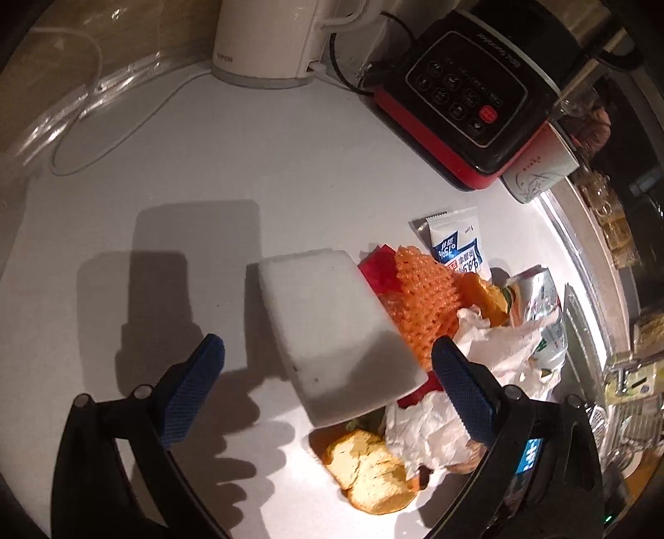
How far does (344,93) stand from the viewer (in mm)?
284

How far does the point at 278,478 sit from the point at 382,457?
71 millimetres

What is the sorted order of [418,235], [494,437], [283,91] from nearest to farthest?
1. [494,437]
2. [418,235]
3. [283,91]

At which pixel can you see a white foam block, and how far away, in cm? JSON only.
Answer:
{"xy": [332, 328], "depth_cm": 12.6}

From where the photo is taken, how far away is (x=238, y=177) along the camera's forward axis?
0.192m

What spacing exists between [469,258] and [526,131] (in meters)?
0.163

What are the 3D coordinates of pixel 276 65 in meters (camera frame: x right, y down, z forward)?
(-0.058, -0.232, 0.216)

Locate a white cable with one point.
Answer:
[127,138]

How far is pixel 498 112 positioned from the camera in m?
0.185

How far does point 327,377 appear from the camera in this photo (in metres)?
0.109

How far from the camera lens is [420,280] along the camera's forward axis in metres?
0.160

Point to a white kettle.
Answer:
(266, 42)

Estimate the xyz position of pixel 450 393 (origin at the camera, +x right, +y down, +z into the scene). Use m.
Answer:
(0.051, 0.051, 0.089)

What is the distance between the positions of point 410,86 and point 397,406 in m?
0.309

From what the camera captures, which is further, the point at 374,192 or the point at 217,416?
the point at 374,192

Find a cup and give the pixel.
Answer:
(540,174)

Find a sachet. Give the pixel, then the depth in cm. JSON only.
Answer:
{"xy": [457, 245], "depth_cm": 22.0}

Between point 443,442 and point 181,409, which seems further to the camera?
point 443,442

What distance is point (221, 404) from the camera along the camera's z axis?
135mm

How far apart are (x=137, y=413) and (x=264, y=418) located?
0.102 meters

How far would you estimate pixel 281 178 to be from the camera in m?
0.204

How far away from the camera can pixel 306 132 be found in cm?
23.4
